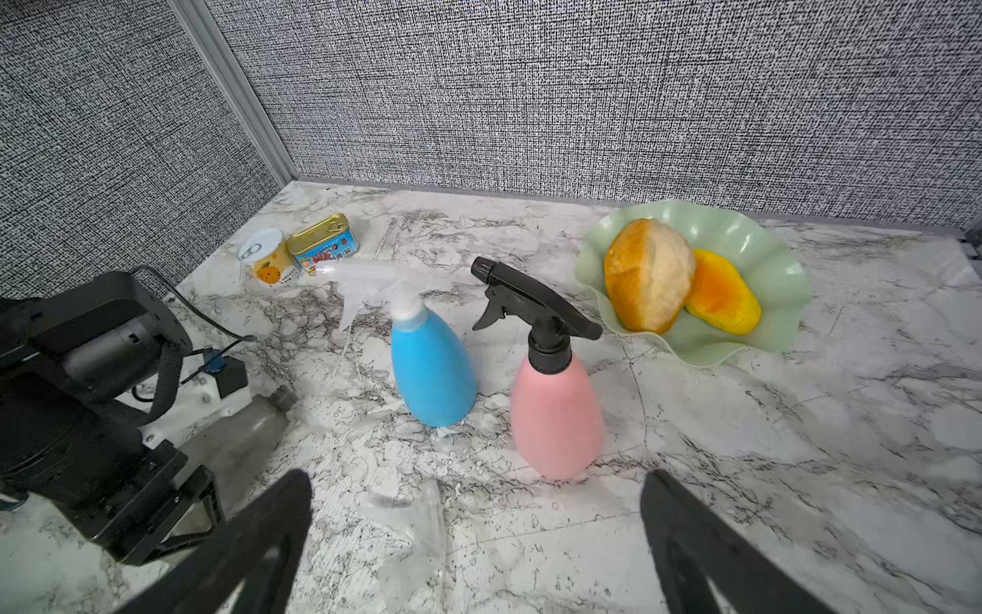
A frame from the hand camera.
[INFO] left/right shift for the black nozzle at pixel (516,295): 2.4 centimeters to the right
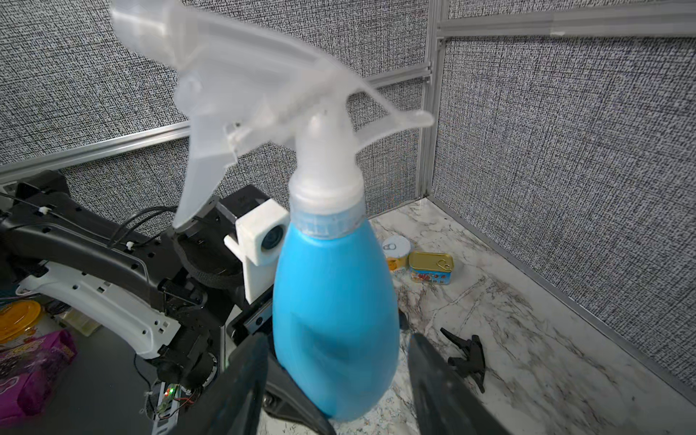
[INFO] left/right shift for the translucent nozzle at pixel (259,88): 2.5 centimeters to the left
